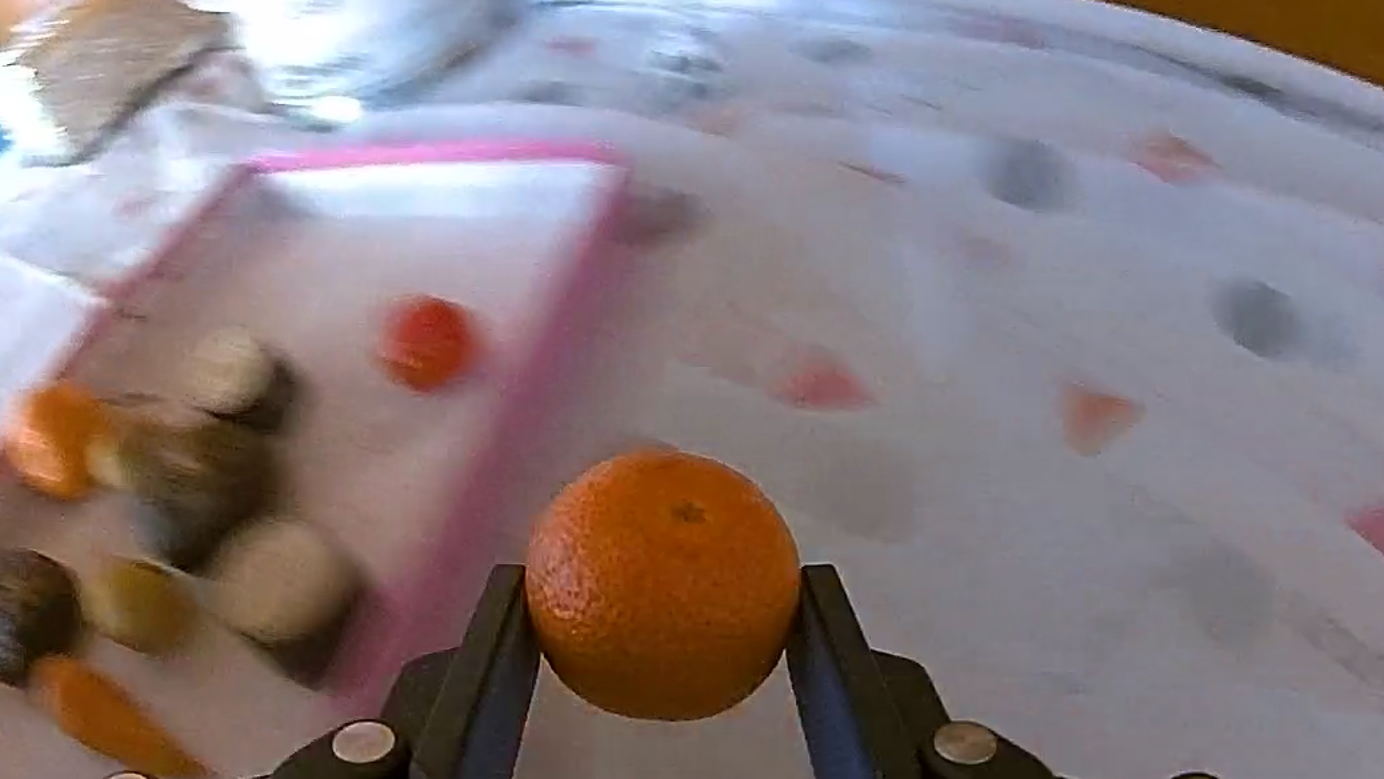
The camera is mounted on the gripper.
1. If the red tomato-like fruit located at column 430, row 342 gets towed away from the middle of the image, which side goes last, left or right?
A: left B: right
B
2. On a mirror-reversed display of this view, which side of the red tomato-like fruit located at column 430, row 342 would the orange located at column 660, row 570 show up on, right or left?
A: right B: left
B
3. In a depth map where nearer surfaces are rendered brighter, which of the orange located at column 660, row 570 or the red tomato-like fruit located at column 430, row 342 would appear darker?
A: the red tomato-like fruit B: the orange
A
